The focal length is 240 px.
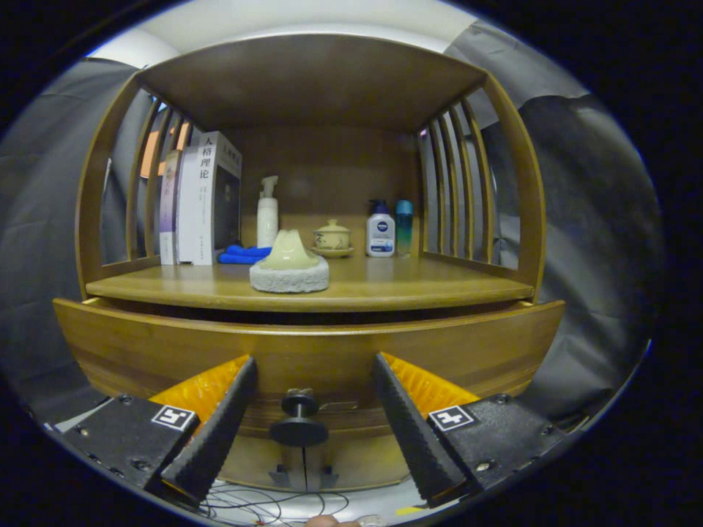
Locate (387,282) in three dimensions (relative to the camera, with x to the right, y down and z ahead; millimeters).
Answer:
(37, 23, 242)

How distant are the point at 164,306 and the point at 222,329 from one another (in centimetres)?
8.2

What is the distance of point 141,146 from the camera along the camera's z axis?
0.664ft

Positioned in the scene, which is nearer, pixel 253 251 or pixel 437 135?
pixel 253 251

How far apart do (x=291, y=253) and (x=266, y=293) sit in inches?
1.81

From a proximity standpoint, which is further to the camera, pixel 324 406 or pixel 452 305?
pixel 452 305

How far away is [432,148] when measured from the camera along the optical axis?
437 millimetres

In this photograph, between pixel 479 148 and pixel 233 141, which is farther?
pixel 233 141

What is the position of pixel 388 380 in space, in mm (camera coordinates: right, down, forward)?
(23, 75, 117)

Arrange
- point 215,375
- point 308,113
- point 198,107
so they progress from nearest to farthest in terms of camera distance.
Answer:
point 215,375 → point 198,107 → point 308,113

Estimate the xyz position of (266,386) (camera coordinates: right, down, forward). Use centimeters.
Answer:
(-5.8, 10.1, 13.8)

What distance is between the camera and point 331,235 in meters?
0.444

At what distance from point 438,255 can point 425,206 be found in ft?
0.460

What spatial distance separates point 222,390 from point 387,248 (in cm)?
45.6

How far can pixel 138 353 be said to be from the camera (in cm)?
11.7

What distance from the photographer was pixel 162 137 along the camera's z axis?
24.8 centimetres

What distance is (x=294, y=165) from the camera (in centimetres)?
48.6

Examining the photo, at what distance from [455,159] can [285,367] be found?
1.526ft

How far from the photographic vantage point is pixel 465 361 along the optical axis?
0.544 ft

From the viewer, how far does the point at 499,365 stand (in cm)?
17.6

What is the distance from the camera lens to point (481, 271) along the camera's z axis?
0.325m

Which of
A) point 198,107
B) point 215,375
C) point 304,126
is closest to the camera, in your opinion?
point 215,375

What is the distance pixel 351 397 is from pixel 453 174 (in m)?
0.435
